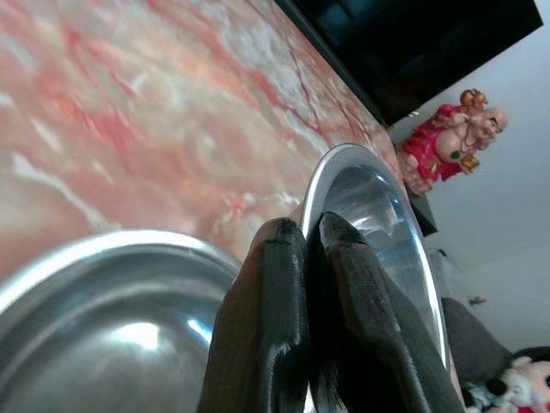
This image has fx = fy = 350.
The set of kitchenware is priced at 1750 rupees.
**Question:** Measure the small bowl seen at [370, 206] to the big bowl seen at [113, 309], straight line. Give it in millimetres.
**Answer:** It comes to 132 millimetres.

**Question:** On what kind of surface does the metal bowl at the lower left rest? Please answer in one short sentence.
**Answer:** The metal bowl rests on a pink and white marbled surface.

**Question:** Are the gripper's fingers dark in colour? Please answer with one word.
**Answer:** Yes

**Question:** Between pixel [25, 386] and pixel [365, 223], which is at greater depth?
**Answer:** The more distant is pixel [365, 223].

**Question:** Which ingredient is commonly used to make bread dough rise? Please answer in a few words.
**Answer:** Yeast

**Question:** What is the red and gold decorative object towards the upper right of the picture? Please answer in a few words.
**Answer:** A laughing Buddha figurine

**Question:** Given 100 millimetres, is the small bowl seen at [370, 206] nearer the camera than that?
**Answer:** No.

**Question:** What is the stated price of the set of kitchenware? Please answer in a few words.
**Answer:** 1750 rupees

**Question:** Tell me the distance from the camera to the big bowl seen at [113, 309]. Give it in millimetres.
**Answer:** It's roughly 159 millimetres from the lens.

